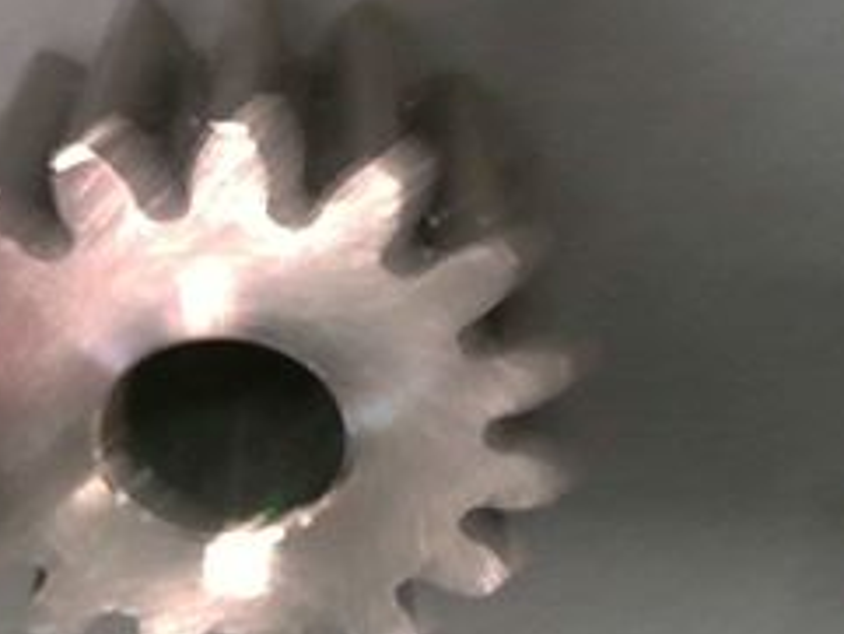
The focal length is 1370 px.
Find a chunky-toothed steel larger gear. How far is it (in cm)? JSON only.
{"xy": [134, 253], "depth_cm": 8.5}
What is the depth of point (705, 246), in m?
0.111
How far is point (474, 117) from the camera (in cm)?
10.3
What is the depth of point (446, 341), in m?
0.089
